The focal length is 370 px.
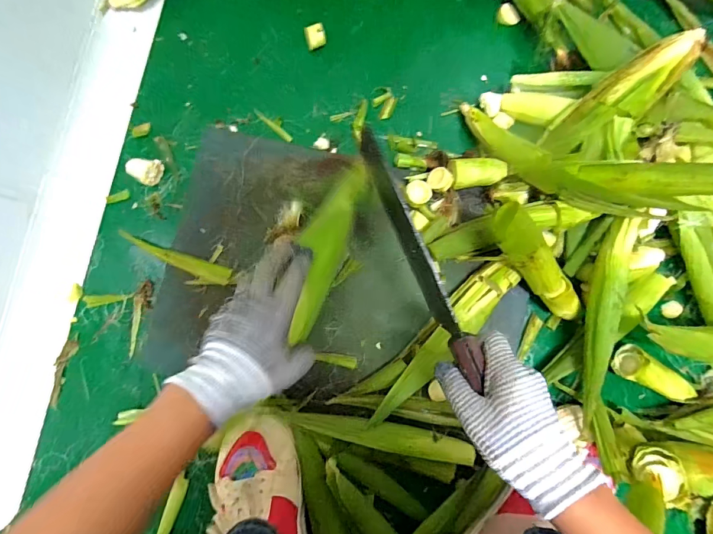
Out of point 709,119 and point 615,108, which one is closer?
point 615,108

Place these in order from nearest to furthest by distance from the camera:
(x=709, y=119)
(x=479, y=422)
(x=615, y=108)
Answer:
(x=479, y=422)
(x=615, y=108)
(x=709, y=119)

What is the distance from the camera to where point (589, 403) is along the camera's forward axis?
1.305ft

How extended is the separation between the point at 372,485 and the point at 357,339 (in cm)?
17.0

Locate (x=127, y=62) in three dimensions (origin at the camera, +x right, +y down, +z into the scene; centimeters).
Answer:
(-30.1, -26.9, 48.6)

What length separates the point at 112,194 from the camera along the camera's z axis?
47.8 cm

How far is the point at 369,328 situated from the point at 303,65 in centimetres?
35.2

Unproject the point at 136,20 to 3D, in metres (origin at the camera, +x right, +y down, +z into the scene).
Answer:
(-0.293, -0.328, 0.492)

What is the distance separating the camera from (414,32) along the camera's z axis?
48.3cm

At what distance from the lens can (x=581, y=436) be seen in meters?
0.402

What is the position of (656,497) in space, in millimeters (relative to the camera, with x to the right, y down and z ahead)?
(261, 201, 322)

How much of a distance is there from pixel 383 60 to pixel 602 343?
427 millimetres

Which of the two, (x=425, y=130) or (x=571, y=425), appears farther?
(x=425, y=130)

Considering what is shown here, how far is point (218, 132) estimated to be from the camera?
478mm

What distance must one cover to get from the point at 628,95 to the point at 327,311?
402 mm

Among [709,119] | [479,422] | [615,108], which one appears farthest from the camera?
[709,119]

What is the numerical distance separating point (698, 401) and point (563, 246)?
227 millimetres

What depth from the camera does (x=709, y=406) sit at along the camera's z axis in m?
0.414

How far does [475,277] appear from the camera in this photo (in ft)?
1.403

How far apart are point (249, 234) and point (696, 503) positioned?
60.9 centimetres

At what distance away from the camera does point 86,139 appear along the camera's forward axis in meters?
0.454

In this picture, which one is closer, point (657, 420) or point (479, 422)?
point (479, 422)

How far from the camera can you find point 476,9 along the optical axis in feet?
1.563
